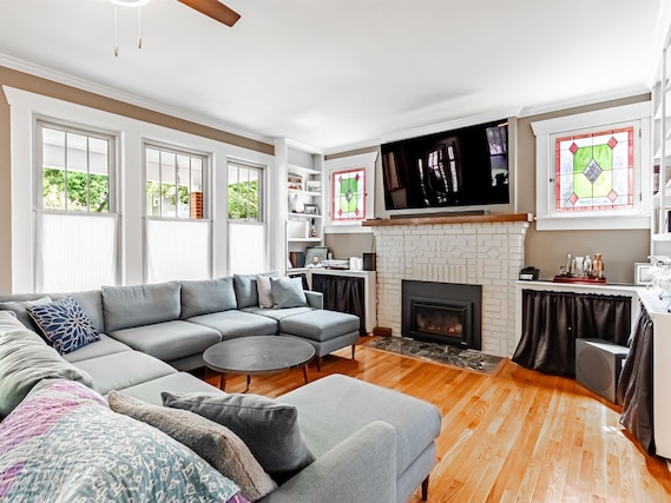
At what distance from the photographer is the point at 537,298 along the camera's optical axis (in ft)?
11.7

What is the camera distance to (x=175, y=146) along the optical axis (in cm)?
396

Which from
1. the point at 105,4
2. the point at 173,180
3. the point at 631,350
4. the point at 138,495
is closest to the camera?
the point at 138,495

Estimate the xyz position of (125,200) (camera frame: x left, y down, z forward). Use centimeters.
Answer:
(207, -50, 349)

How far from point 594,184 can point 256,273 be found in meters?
3.83

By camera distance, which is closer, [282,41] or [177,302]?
[282,41]

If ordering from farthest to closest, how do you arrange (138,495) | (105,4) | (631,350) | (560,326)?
(560,326)
(631,350)
(105,4)
(138,495)

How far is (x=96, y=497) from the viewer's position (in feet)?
2.07

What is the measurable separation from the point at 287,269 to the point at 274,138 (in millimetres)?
1815

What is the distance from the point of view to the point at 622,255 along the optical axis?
345 cm

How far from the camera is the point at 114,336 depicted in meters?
2.94

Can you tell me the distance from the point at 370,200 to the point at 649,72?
3.05 meters

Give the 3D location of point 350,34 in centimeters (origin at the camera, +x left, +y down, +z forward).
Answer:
(-10, -148, 245)

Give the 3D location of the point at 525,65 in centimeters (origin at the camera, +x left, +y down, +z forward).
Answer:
(-152, -149, 291)

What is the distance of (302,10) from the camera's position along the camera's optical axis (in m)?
2.18

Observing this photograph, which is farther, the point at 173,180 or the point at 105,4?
the point at 173,180

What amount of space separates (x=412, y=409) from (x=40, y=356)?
155 cm

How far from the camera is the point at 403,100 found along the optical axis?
3637 millimetres

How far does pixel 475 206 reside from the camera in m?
4.16

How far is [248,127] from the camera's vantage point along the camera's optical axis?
176 inches

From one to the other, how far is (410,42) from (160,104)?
2.62 meters

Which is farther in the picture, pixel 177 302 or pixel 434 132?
pixel 434 132

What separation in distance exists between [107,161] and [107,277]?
1.13m
